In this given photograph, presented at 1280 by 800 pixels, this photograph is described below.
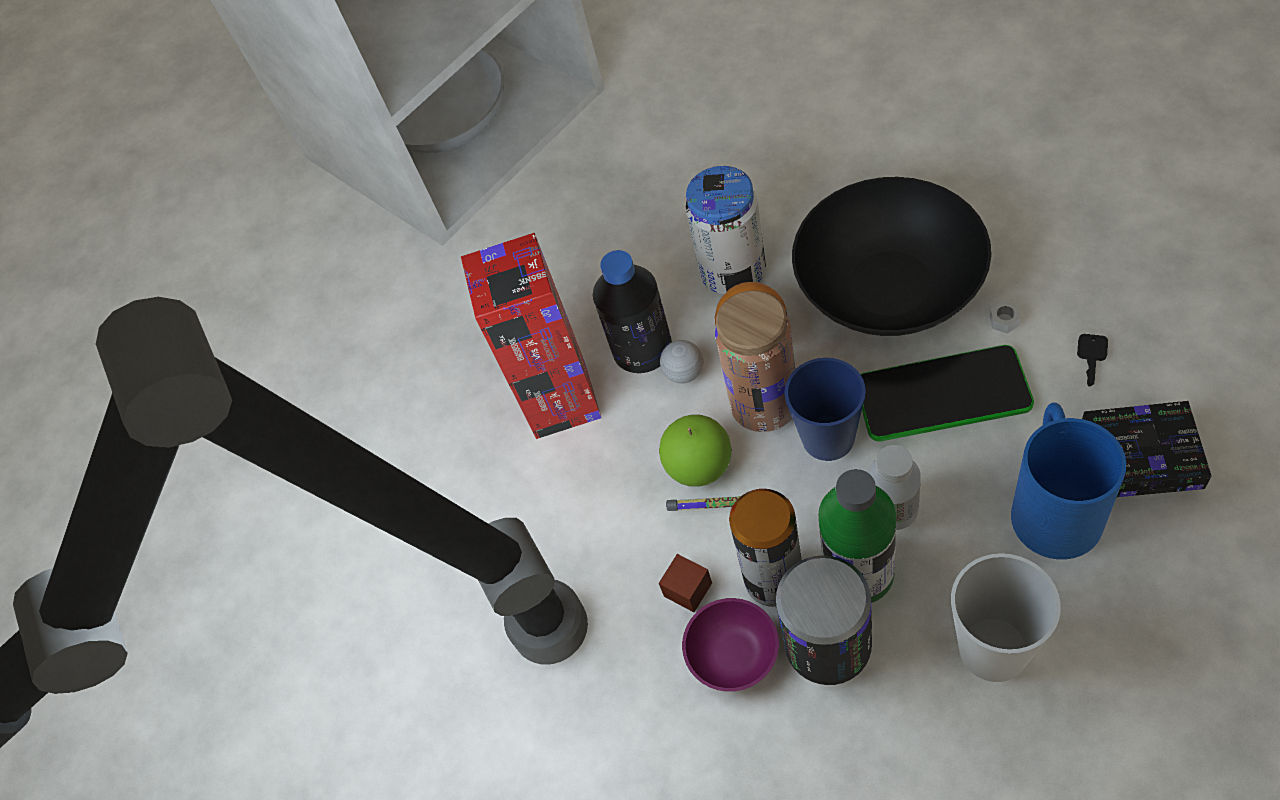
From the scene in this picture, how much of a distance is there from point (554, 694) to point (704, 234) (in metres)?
0.451

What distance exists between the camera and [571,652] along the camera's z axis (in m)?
1.048

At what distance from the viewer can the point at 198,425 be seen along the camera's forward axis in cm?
62.1

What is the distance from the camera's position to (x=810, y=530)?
1079mm

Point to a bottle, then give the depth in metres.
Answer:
(898, 482), 1.002 metres

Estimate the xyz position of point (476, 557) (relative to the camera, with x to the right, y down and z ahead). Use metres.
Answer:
(-0.121, 0.116, 0.878)

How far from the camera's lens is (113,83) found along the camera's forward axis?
1.575 m

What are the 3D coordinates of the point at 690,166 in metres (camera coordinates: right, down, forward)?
(0.056, -0.261, 1.328)

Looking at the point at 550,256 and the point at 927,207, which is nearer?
the point at 927,207

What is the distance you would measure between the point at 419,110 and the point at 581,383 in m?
0.496

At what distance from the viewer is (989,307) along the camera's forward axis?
1.168 meters

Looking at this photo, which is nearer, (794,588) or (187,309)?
(187,309)

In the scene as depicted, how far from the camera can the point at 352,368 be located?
1.264 m

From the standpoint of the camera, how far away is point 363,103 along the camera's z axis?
115.8 cm

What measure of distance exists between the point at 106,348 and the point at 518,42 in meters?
0.938

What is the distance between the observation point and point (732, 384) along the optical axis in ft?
3.538

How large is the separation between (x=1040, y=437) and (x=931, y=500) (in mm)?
129

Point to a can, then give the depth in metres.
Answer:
(764,541), 0.936 metres

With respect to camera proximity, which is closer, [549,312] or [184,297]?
[549,312]
